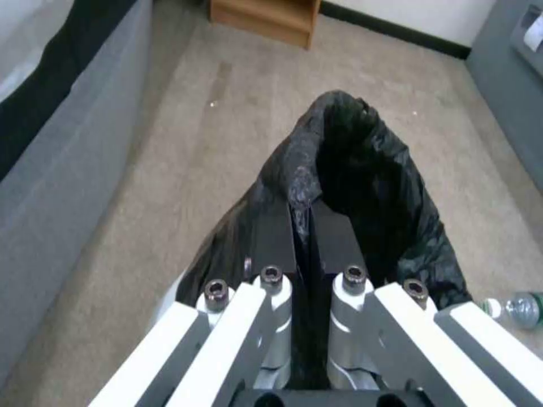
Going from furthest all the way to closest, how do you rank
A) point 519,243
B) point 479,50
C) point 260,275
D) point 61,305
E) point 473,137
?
1. point 479,50
2. point 473,137
3. point 519,243
4. point 61,305
5. point 260,275

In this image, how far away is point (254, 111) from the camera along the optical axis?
838 mm

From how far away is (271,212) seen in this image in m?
0.116

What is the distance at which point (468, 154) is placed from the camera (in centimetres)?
95.7

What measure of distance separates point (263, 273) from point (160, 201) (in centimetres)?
57.4

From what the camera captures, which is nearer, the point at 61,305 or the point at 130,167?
the point at 61,305

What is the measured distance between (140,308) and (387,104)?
0.937 metres

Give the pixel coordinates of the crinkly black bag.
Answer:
[361,186]

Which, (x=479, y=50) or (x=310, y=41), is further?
(x=479, y=50)

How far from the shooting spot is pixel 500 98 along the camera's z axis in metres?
1.124

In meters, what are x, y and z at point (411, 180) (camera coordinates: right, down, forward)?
(0.123, -0.017, 0.248)

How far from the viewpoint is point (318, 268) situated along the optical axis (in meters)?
0.095

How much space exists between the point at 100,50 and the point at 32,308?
35.3 cm

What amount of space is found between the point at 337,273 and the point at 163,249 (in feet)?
1.712

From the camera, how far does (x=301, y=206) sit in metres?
0.115

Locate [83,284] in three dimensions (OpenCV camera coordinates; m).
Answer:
(-0.335, 0.103, 0.484)

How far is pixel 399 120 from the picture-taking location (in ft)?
3.209

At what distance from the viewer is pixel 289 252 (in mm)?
97
